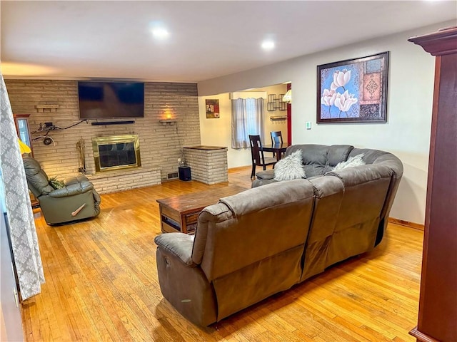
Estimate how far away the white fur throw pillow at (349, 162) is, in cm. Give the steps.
Opposite edges: (331, 170), (365, 162)
Real size ≈ 41.9 cm
Size in pixels = √((365 - 331)² + (170 - 162)²) = 35 px
Focal length ≈ 310 px
Depth = focal length × real size / size in pixels = 310 × 41.9 / 35 = 371.1 cm
